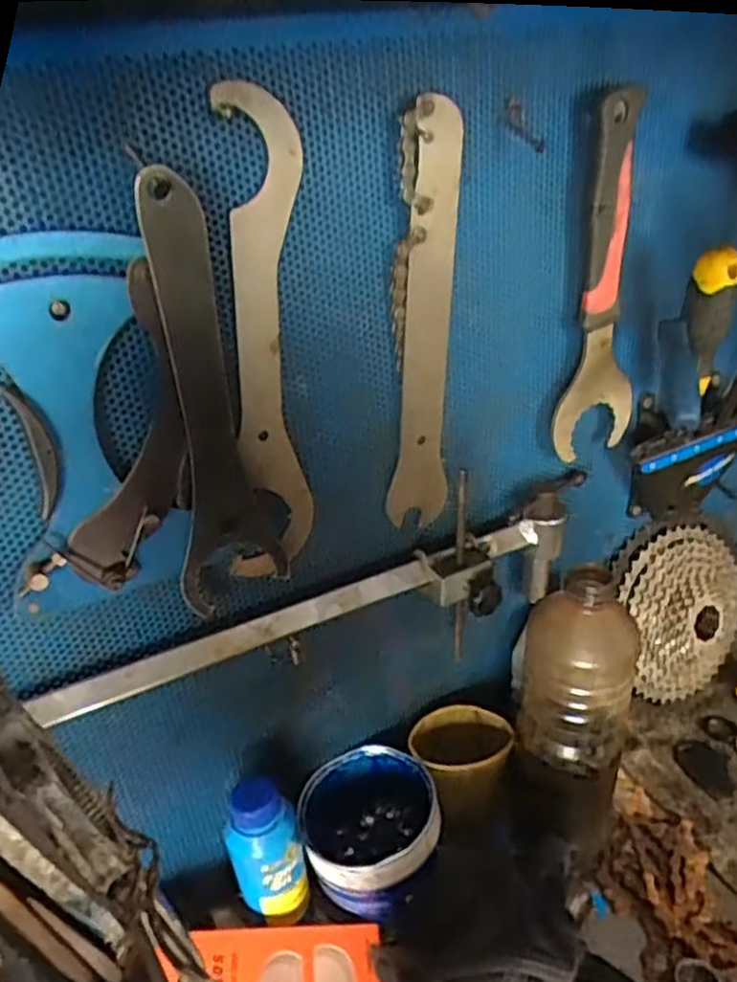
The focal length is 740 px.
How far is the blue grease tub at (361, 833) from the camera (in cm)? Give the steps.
Opposite edges: (371, 744), (371, 922)
Real size across the line of sight ≈ 13.4 cm
Apparent size = 922 - 744 = 178 px
Depth = focal length × real size / apparent size = 740 × 13.4 / 178 = 55.7 cm
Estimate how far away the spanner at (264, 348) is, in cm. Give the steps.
Opposite edges: (252, 83), (292, 560)
Real size across the line of sight ≈ 27.5 cm
Apparent size = √((292 - 252)² + (560 - 83)²) = 479 px
Depth = focal length × real size / apparent size = 740 × 27.5 / 479 = 42.5 cm
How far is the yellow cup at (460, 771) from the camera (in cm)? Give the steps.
Opposite edges: (461, 703), (461, 823)
Real size across the line of sight ≈ 9.8 cm
Apparent size = 823 - 703 = 120 px
Depth = focal length × real size / apparent size = 740 × 9.8 / 120 = 60.4 cm
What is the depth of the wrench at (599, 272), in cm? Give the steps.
Opposite edges: (629, 84), (574, 460)
Real size across the line of sight ≈ 26.4 cm
Apparent size = √((629 - 574)² + (460 - 84)²) = 380 px
Depth = focal length × real size / apparent size = 740 × 26.4 / 380 = 51.4 cm
